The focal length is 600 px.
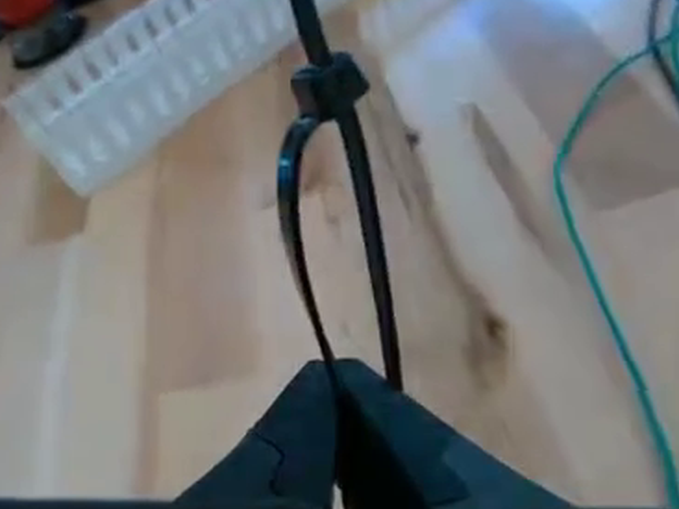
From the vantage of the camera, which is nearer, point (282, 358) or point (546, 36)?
point (282, 358)

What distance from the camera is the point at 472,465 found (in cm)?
6.8

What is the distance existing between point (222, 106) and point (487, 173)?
5.39 inches

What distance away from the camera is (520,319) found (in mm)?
195

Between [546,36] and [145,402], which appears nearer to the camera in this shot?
[145,402]

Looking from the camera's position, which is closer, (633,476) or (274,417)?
(274,417)

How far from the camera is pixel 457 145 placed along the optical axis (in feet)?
0.811

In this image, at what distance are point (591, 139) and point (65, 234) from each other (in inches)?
8.84

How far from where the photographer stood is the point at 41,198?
0.945 feet

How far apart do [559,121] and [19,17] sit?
372 millimetres

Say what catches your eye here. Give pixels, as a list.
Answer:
- ziptie (372,224)

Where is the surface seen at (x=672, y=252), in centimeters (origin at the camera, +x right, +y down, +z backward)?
(10.4, 0.0, -19.9)

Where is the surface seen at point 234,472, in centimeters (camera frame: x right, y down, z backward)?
(-1.1, 2.3, -6.2)

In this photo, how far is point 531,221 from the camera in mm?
217

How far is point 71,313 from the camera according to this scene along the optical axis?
9.33 inches

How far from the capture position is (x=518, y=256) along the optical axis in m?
0.209

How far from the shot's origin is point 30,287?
25.1 centimetres

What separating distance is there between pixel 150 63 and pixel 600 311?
0.801ft
